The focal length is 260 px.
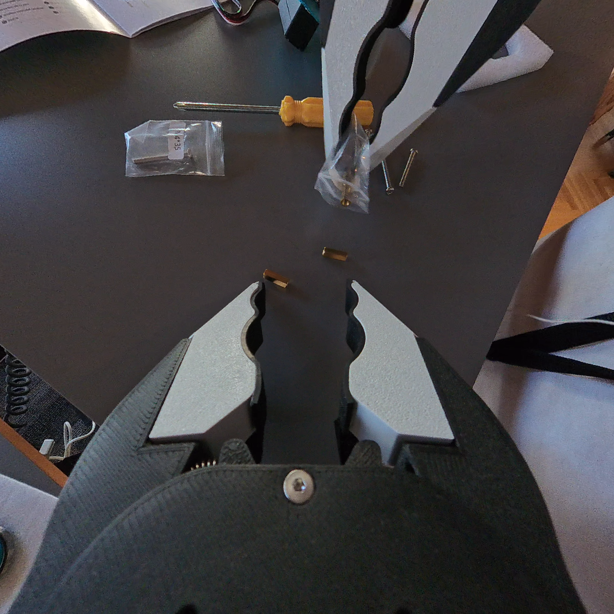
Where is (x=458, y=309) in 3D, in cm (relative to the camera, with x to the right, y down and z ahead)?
(10.0, 0.1, 16.9)

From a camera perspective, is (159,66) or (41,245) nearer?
(41,245)

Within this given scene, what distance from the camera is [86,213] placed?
156mm

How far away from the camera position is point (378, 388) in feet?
0.244

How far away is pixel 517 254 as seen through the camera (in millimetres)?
188

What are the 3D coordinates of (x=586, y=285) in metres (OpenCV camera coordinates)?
(0.191, -0.015, 0.176)

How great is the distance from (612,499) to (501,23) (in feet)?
0.716

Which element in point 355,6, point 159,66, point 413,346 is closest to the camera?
point 413,346

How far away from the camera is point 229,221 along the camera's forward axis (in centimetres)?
16.7

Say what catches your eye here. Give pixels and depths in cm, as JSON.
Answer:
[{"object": "yellow-handled screwdriver", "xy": [252, 107], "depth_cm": 18.6}, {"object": "printed booklet", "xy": [66, 19], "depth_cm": 18.3}]

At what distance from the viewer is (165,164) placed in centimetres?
17.0

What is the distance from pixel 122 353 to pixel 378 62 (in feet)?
1.011

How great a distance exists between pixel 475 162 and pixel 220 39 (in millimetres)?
235

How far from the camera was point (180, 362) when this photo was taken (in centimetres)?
8.3

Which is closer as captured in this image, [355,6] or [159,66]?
[355,6]

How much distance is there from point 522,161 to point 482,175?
0.045 metres

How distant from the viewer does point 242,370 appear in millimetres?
80

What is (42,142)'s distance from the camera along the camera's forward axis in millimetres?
166
